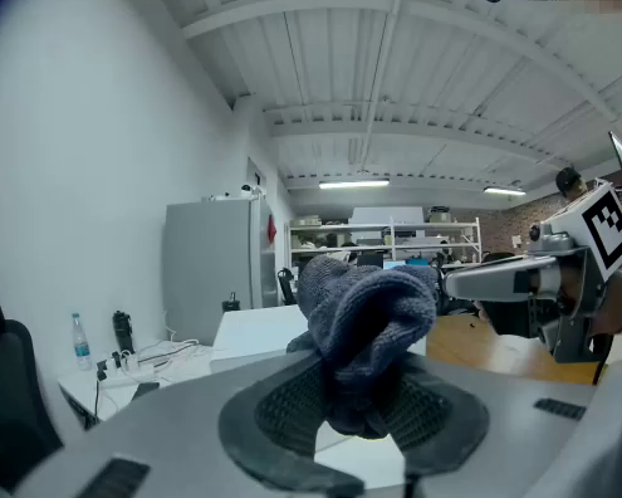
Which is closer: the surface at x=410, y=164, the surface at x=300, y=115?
surface at x=300, y=115

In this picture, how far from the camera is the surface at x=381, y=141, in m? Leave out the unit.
2.46

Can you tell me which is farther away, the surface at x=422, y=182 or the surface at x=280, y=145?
surface at x=422, y=182

